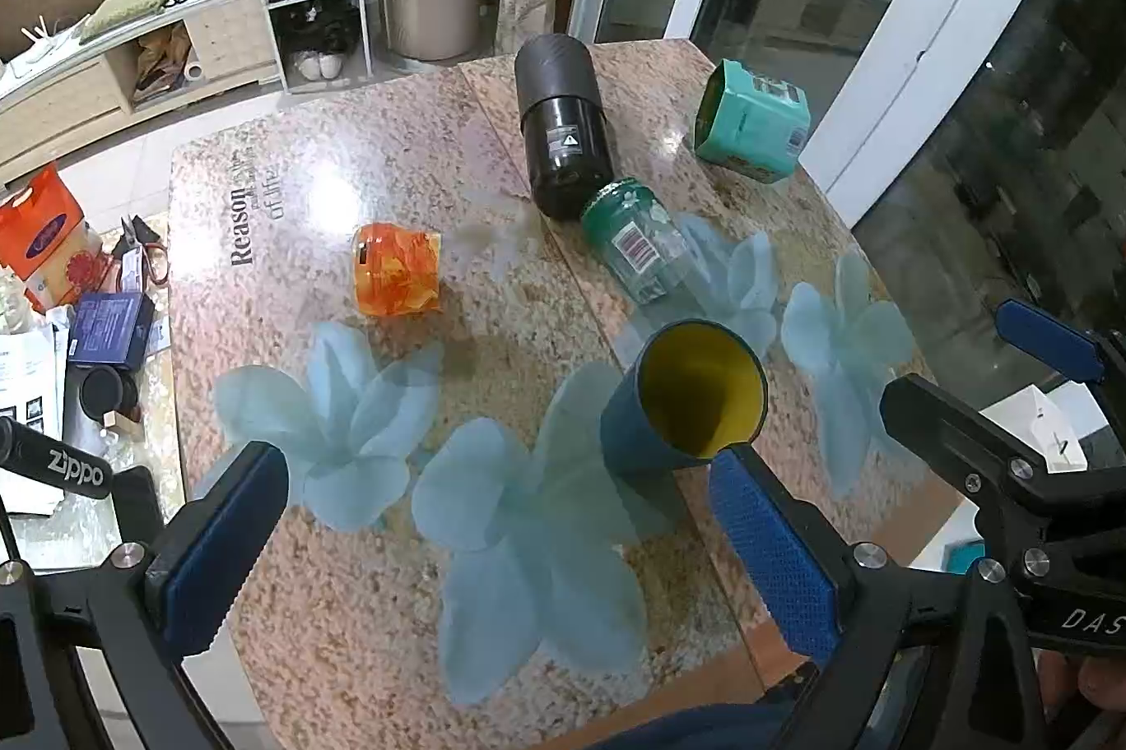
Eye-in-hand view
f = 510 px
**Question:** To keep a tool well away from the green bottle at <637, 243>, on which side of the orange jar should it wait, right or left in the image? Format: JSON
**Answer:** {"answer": "left"}

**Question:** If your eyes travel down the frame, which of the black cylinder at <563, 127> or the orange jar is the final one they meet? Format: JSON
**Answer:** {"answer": "the orange jar"}

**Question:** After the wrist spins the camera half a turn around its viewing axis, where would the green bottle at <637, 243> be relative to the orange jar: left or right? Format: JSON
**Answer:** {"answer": "left"}

